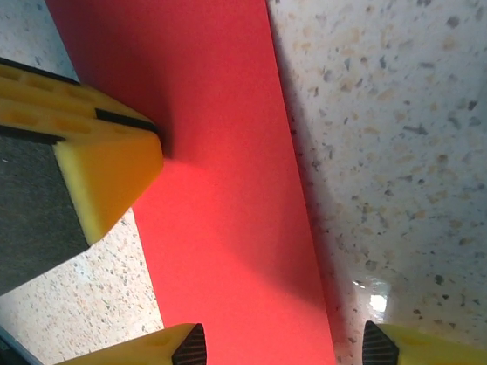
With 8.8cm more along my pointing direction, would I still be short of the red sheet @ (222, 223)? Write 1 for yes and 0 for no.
0

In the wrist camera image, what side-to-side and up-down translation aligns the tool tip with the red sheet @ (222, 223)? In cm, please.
2.2 to the left, 1.3 up

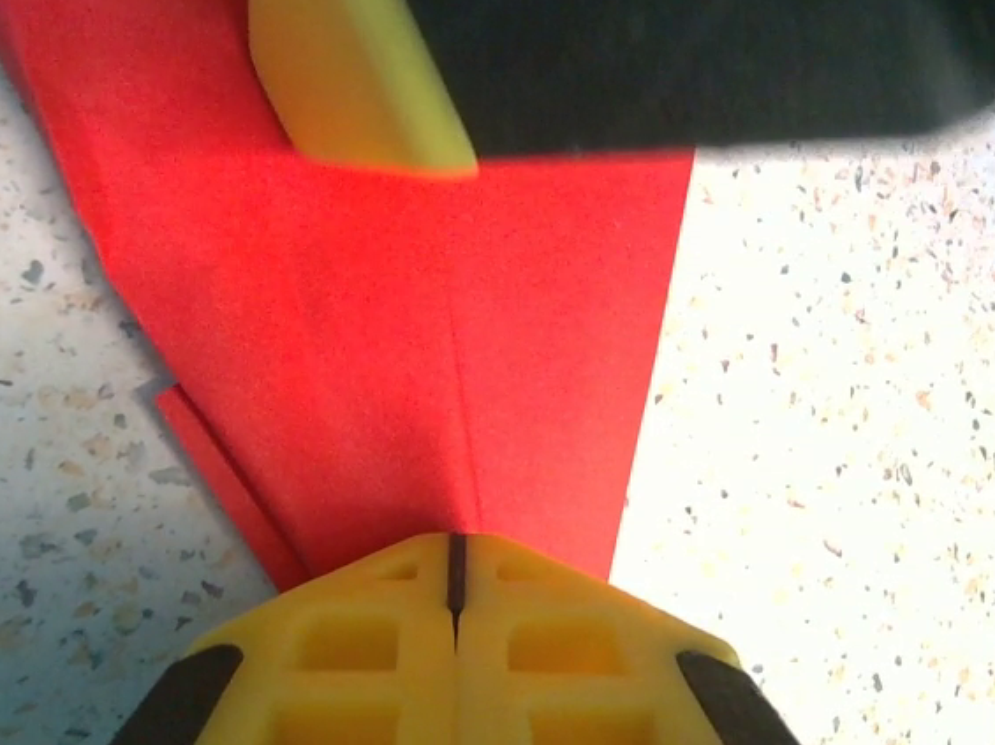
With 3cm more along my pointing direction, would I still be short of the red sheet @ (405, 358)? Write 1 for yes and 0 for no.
0

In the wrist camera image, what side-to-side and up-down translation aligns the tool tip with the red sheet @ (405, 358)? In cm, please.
0.7 to the left, 2.5 up

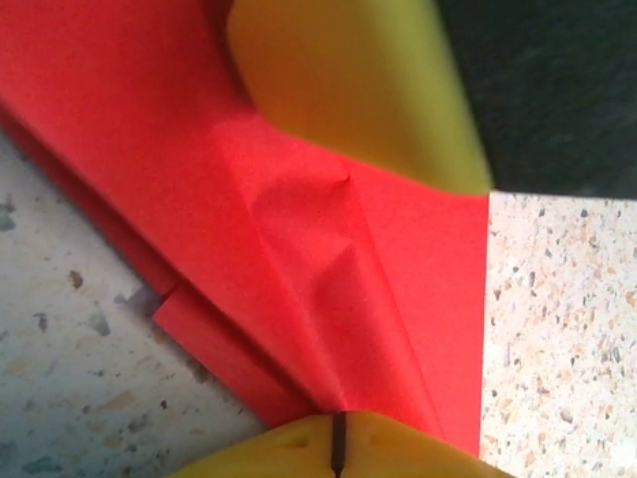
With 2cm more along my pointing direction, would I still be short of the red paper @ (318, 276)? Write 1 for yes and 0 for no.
0

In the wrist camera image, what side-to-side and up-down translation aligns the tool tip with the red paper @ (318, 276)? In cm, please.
0.4 to the left, 2.8 up

